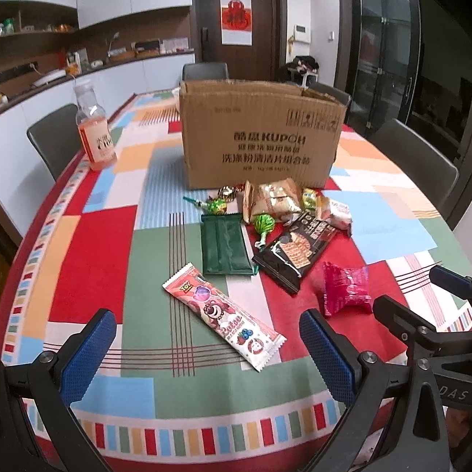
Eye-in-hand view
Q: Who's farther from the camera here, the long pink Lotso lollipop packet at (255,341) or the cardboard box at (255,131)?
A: The cardboard box
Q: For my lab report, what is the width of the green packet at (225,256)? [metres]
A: 0.050 metres
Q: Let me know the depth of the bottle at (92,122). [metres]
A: 0.338 metres
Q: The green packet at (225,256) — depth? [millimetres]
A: 247 millimetres
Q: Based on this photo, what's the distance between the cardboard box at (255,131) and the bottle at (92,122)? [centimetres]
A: 30.7 centimetres
